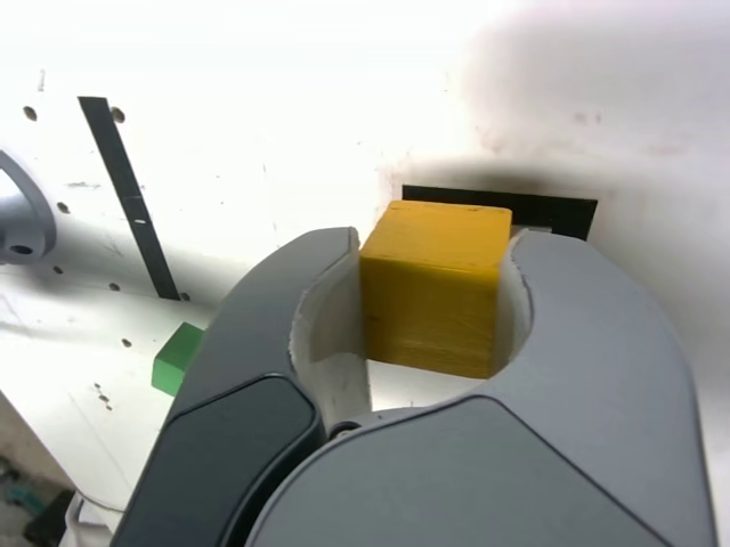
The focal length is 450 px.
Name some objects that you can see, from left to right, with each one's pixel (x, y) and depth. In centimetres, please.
- black tape strip: [96, 111], 25.8 cm
- green block: [170, 365], 32.4 cm
- black tape strip: [568, 217], 22.6 cm

